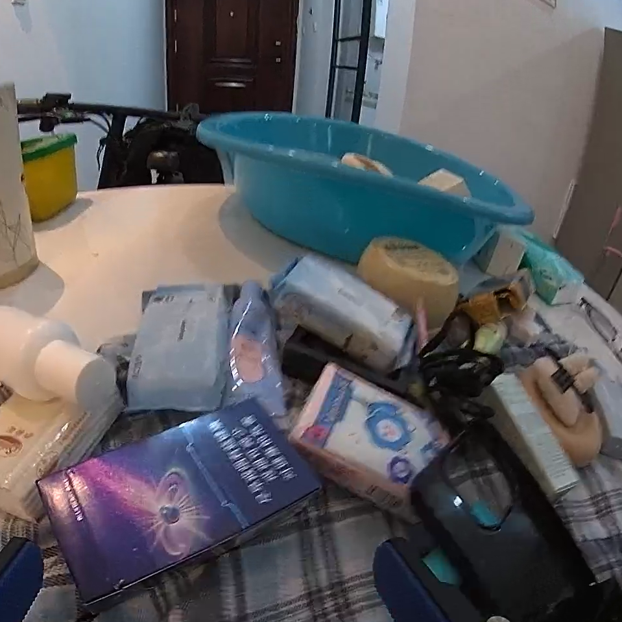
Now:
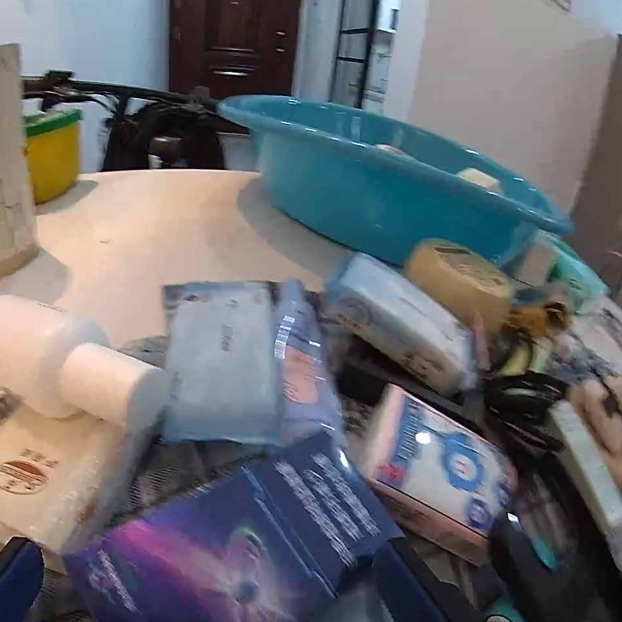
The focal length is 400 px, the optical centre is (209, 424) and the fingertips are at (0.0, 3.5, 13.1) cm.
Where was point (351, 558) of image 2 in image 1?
[268, 498]
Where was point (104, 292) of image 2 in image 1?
[93, 298]
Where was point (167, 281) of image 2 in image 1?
[147, 287]
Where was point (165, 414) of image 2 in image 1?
[125, 391]
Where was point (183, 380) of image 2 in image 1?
[142, 364]
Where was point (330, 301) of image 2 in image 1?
[276, 297]
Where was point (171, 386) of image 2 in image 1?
[132, 369]
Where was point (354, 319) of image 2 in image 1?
[295, 311]
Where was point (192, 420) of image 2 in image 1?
[148, 395]
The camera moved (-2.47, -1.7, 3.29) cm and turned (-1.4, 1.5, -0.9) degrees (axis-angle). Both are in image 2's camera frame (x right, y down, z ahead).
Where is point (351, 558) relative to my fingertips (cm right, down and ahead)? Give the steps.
Same point in image 1: (268, 498)
Lens distortion: too large to triangulate
Depth by eye ≈ 11.0 cm
Right of the camera ≈ 4.3 cm
Down from the camera ≈ 4.0 cm
From the fingertips = (right, down, depth) − fingertips = (4.3, 4.0, 11.0) − (0.0, 3.5, 13.1) = (4.3, 0.5, -2.1) cm
Would the fingertips close on that exact spot? maybe
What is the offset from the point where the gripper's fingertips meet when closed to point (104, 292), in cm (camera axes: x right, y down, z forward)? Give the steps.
Same point in image 1: (93, 298)
Lens distortion: too large to triangulate
Depth by eye ≈ 23.2 cm
Right of the camera ≈ -6.5 cm
Down from the camera ≈ -8.2 cm
From the fingertips = (right, down, depth) − fingertips = (-6.5, -8.2, 23.2) − (0.0, 3.5, 13.1) = (-6.5, -11.7, 10.1) cm
Would the fingertips close on that exact spot? no
